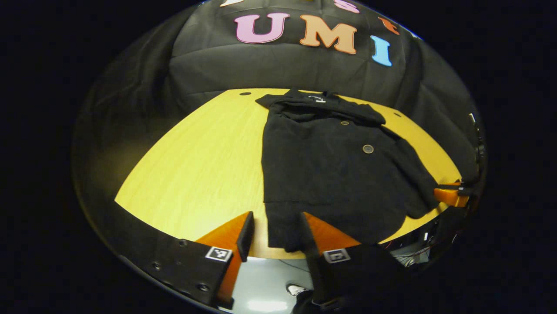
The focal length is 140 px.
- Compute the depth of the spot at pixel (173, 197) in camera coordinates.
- about 147 mm
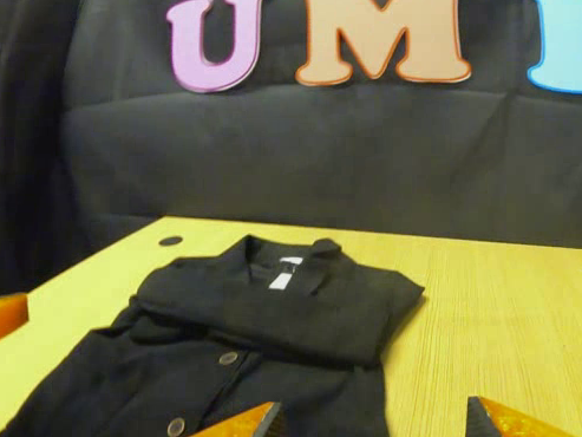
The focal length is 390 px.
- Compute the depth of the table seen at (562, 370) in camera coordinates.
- about 325 mm
